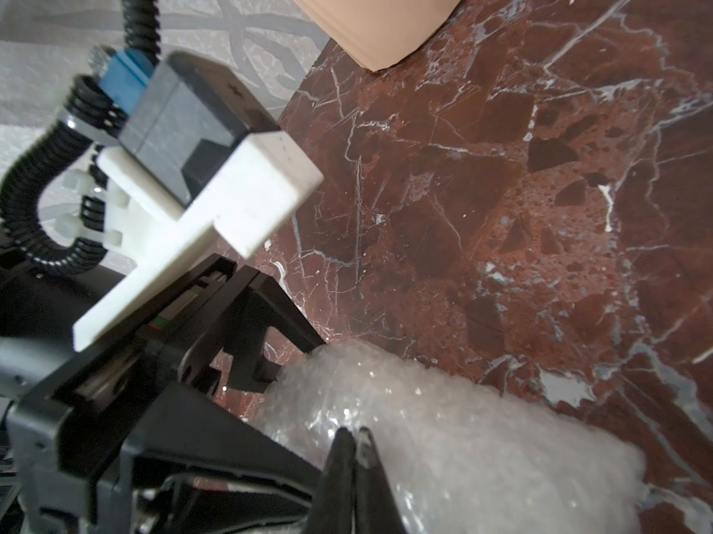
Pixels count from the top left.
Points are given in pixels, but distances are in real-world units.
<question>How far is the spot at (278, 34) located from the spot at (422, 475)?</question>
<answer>Best guess: 64.3 cm.</answer>
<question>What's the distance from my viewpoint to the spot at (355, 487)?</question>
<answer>I'd say 7.0 cm.</answer>
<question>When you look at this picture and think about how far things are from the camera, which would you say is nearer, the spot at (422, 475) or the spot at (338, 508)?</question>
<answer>The spot at (338, 508) is the nearer one.</answer>
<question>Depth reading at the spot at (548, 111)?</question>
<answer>About 20.2 cm from the camera.</answer>
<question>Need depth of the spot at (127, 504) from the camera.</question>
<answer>Maybe 8.6 cm.</answer>
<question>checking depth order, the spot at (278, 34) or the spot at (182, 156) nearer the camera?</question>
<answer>The spot at (182, 156) is closer to the camera.</answer>
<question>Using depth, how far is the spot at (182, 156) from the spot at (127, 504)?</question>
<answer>9.4 cm or so.</answer>
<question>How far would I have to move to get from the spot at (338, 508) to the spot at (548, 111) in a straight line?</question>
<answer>Straight line: 23.8 cm.</answer>
